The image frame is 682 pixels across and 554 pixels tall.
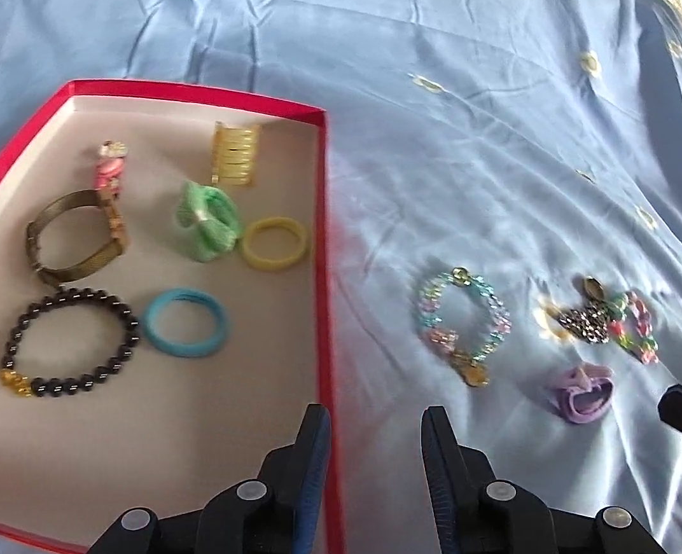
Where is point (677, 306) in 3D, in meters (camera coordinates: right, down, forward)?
(0.354, 0.020, 0.302)

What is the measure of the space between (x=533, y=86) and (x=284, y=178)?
17.02 inches

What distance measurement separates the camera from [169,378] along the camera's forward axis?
0.156 meters

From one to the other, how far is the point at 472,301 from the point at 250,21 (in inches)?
15.64

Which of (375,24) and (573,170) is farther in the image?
(375,24)

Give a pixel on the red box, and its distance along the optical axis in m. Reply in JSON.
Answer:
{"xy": [322, 306], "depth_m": 0.186}

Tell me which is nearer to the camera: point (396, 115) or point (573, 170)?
point (396, 115)

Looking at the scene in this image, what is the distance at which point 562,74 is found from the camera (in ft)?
1.596

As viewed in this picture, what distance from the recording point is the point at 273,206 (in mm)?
236

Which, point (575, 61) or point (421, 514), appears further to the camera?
point (575, 61)

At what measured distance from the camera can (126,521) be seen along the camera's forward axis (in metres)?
0.062

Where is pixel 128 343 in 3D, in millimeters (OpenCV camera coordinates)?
(-98, 27, 158)

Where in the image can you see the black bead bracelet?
[69,345]

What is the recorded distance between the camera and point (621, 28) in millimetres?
481

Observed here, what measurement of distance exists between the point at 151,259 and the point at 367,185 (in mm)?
159

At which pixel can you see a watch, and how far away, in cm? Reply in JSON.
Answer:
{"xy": [76, 237], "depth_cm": 18.2}

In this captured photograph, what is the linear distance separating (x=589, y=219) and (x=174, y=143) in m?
0.365

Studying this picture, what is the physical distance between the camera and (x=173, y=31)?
1.146 ft

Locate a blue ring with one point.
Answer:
[186, 322]

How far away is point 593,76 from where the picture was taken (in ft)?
1.574

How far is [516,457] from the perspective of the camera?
16.4 centimetres
